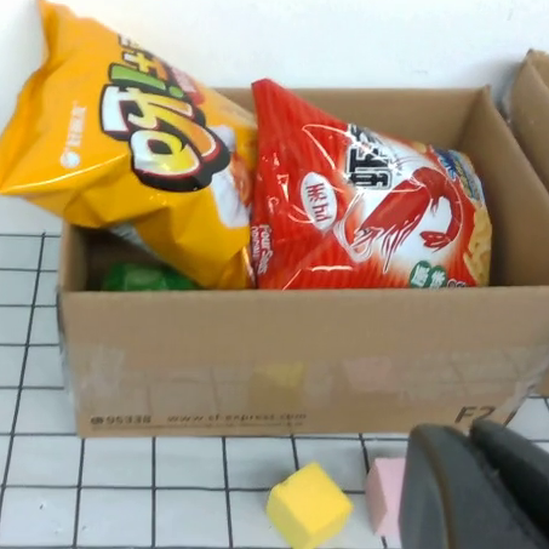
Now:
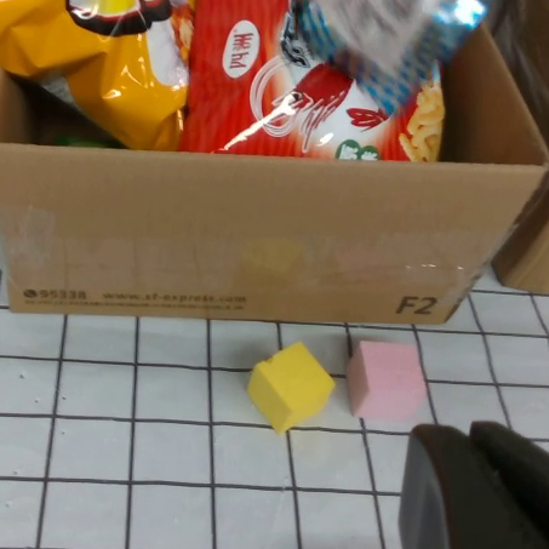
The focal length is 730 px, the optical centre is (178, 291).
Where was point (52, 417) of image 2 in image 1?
[73, 548]
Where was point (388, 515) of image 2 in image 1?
out of view
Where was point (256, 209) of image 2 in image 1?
[264, 336]
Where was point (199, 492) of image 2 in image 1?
out of view
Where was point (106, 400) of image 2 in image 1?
[125, 528]
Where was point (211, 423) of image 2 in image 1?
[232, 548]
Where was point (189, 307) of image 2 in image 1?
[204, 427]
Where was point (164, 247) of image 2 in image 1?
[177, 374]
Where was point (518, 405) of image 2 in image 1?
hidden
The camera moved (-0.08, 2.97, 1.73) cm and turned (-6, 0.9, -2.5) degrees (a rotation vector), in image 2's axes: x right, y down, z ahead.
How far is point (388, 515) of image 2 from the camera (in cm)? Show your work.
In image 1: out of view, so can't triangulate
Depth by eye ≈ 43.0 cm
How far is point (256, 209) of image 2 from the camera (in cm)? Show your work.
In image 1: (264, 336)
Lens distortion: small
With the camera's turn undone = (264, 336) rotated by (6, -0.9, 2.5) degrees = (252, 263)
Parallax in y = 263 - 209 = 54 px
Pixels from centre = 263 - 291 = -28 px
Depth = (focal length × move down - pixels from centre × move ahead) / parallax = (730 × 2.97 - (-28) × 1.73) / 54 = (2168.1 - (-48.44)) / 54 = 2216.54 / 54 = 41.0 cm
